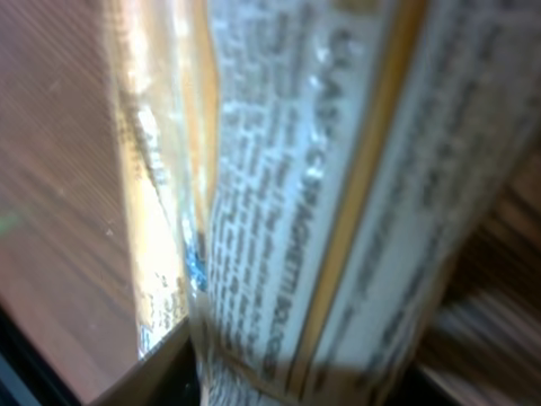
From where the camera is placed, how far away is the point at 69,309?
21.5 cm

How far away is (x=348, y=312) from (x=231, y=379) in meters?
0.030

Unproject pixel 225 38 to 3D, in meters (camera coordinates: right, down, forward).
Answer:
(-0.008, -0.029, 0.063)

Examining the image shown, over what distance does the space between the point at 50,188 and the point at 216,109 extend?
0.135m

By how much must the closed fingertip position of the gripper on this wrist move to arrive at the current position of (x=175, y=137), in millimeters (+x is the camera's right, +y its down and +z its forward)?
(-26, -52, 0)

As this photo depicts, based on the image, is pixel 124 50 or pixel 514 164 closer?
pixel 514 164

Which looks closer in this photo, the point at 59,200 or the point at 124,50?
the point at 124,50

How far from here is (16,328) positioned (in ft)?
0.956

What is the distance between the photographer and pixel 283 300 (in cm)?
6.4

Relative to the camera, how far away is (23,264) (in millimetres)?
230

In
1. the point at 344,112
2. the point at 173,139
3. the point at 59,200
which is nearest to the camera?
the point at 344,112

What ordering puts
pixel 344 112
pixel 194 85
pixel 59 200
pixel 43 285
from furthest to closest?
pixel 43 285
pixel 59 200
pixel 194 85
pixel 344 112

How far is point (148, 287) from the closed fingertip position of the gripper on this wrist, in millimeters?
67

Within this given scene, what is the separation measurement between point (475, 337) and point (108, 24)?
0.124m

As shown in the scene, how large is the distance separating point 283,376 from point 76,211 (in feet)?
0.432

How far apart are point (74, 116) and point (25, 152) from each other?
0.177ft

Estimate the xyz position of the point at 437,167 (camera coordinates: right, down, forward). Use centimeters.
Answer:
(2.6, -0.5, 5.6)

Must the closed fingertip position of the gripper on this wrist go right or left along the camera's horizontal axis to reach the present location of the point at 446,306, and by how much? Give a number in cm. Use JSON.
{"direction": "right", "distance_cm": 3.8}

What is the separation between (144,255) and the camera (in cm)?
13.5

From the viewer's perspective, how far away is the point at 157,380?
0.062 metres

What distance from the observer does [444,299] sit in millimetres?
80

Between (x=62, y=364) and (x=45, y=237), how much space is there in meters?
0.128

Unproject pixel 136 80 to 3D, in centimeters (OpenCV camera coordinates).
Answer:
(-3.7, -3.4, 10.2)

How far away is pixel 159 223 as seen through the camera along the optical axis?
0.120 meters

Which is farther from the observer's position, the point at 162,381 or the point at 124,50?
the point at 124,50

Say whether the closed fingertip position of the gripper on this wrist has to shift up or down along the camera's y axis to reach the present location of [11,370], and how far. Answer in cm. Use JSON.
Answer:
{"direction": "down", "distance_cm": 9.5}

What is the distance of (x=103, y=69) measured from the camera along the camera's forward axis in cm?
11.5
